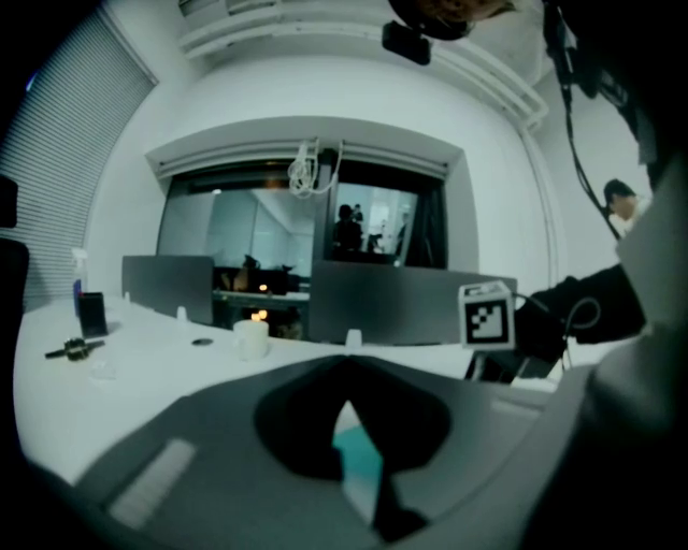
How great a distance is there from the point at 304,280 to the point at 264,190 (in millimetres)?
745

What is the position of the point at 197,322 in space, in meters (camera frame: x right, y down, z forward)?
(-0.537, 0.170, 0.453)

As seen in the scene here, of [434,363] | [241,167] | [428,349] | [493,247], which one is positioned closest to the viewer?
[434,363]

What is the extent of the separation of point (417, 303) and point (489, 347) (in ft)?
1.060

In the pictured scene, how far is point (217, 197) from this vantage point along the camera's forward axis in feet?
3.303

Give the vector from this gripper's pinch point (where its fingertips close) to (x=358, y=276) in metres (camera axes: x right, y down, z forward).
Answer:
(0.029, -0.052, 0.342)

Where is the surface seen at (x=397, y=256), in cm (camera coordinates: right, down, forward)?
(37.6, -14.4, 113.6)

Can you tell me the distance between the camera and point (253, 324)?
1.147 ft

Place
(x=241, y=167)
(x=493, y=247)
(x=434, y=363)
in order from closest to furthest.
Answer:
(x=434, y=363)
(x=493, y=247)
(x=241, y=167)

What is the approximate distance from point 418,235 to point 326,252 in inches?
28.81

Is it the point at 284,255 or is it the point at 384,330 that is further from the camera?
the point at 284,255

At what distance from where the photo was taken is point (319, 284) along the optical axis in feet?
1.475

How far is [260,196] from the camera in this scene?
103.8cm

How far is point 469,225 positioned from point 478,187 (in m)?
0.234

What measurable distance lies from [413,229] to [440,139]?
0.632 metres

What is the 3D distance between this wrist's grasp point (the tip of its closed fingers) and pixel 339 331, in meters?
0.360

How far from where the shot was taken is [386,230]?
1120 mm

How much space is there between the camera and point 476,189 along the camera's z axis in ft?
2.207

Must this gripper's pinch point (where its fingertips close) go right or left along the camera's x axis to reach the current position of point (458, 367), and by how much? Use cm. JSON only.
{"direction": "right", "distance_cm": 27.4}

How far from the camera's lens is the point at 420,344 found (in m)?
0.473

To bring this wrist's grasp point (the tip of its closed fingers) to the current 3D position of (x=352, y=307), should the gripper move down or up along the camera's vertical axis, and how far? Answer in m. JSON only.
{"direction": "down", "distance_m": 0.037}

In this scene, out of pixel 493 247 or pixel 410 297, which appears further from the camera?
pixel 493 247

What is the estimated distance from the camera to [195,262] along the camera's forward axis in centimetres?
44.0

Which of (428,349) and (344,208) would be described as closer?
(428,349)

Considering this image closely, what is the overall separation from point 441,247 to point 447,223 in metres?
0.159

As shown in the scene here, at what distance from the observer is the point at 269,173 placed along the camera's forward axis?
1.013m

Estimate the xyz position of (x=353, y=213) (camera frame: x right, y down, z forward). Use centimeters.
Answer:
(5.3, -43.1, 106.3)
